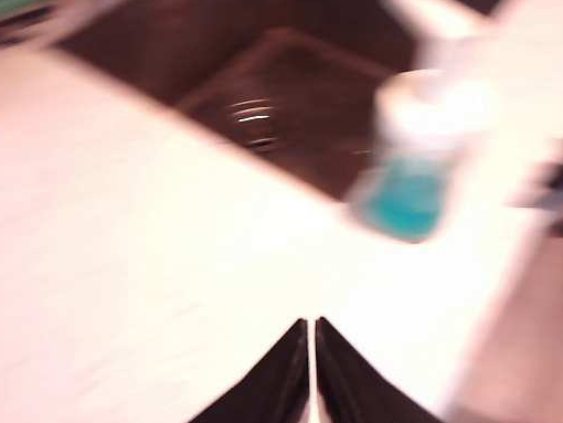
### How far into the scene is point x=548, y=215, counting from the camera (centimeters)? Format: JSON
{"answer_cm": 38}

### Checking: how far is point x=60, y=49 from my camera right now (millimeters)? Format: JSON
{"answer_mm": 571}

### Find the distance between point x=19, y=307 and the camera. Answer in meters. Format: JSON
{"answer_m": 0.35}

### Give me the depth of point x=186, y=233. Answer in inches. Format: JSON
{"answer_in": 15}

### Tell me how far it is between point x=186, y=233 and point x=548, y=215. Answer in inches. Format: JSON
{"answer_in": 11}

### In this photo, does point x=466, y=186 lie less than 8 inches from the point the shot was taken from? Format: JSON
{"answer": false}

